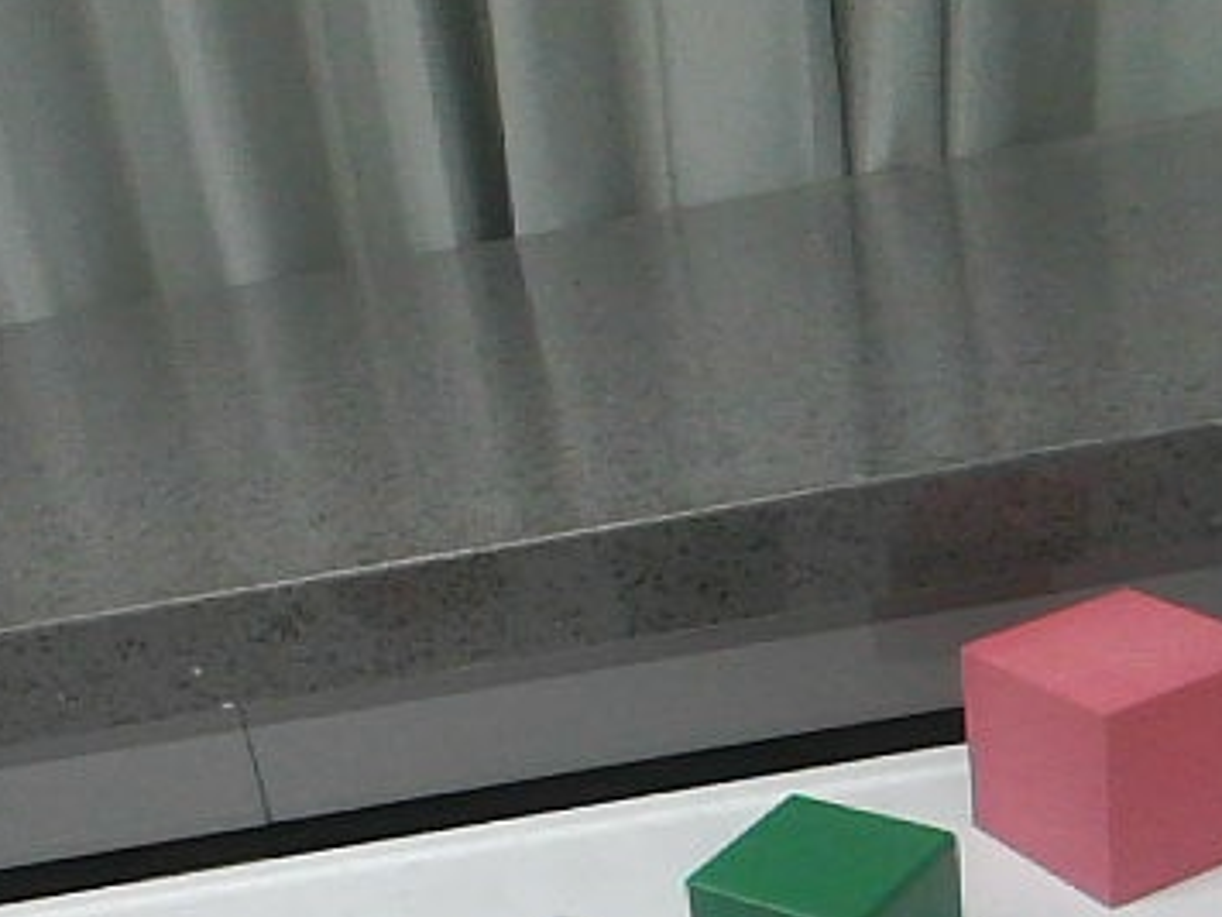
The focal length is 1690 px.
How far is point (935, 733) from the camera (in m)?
0.56
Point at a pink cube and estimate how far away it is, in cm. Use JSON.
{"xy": [1124, 716], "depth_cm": 43.6}
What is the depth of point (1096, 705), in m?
0.44
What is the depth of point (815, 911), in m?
0.39
